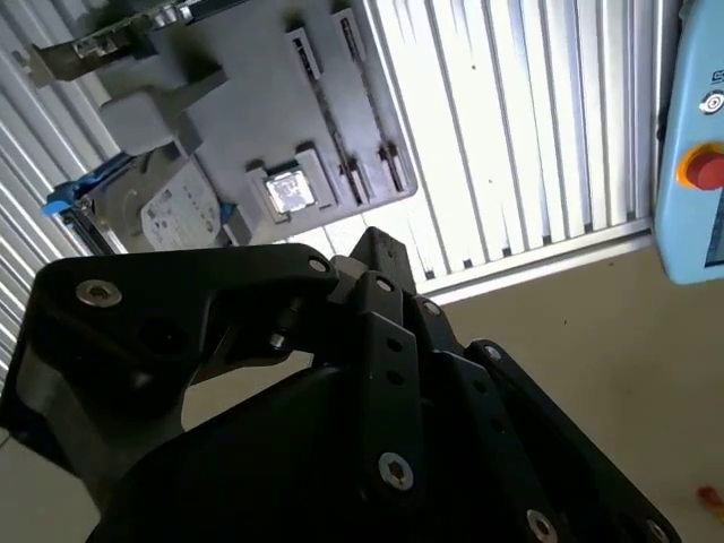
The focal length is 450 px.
Give the depth of point (48, 50) relative to the camera. I need it in centimetres. Reply in plain English.
From the lens, point (48, 50) is about 23.9 cm away.

Please report the distance between the lens and point (687, 255). I need it in centimetres. Reply in plain English.
The image puts point (687, 255) at a depth of 40.2 cm.

Between point (270, 345) and point (490, 241), what's closest to the camera? Reply in plain English.
Of point (270, 345) and point (490, 241), the camera is closer to point (270, 345).

How far does point (412, 259) lie from the point of view of this shot? I need it in centimetres. Reply in plain English.
The camera's distance to point (412, 259) comes out to 44.7 cm.

Report the depth value at point (656, 166). I need it in centimetres. Reply in plain English.
Seen from the camera, point (656, 166) lies at a depth of 39.5 cm.

